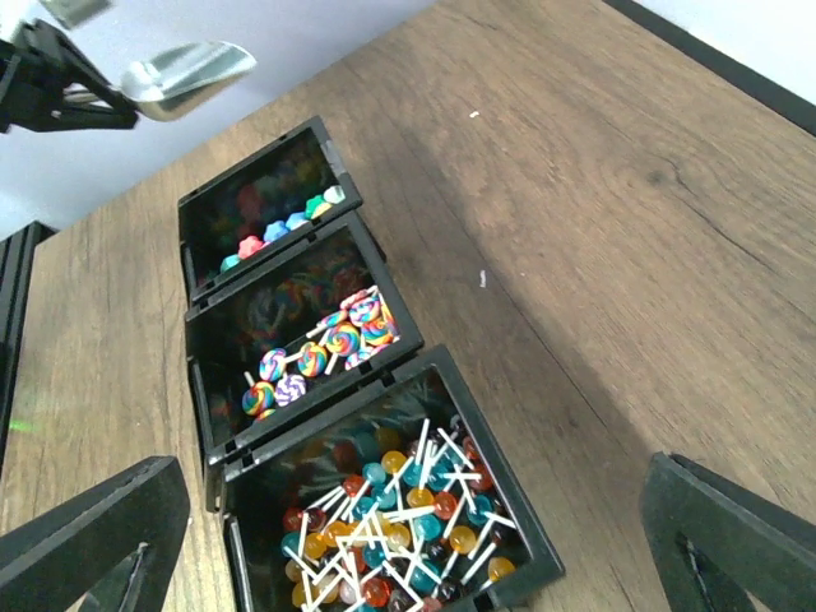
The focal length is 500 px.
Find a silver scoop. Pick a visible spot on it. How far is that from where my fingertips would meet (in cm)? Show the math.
Where the fingertips would meet: at (413, 485), depth ≈ 9.5 cm
Silver scoop: at (166, 86), depth ≈ 42.2 cm
Forward = object depth − fingertip depth = 42.2 − 9.5 = 32.7 cm
Right of the fingertips ≈ -20.6 cm
Down from the fingertips ≈ -22.3 cm
Total distance = √(forward² + right² + down²) = √(32.7² + (-20.6)² + (-22.3)²) = 44.6 cm
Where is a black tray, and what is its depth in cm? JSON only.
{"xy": [268, 311], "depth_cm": 37.0}
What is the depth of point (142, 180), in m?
0.623
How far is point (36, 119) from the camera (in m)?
0.367
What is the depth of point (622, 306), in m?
0.320
